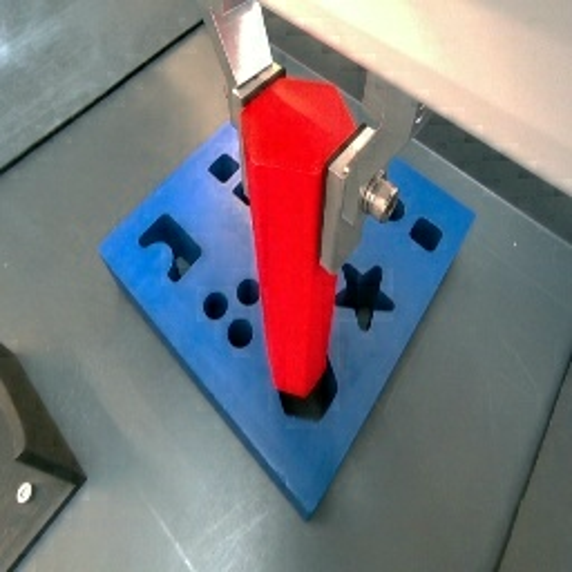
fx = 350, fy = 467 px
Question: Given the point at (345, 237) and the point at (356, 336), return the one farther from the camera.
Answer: The point at (356, 336).

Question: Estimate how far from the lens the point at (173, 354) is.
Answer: 27.3 cm.

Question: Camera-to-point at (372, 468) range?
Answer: 26.2 cm.

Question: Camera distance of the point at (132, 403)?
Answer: 28.5 cm.

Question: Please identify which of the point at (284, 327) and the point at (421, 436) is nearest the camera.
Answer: The point at (284, 327).

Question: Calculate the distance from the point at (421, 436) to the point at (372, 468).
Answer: 4.4 cm.

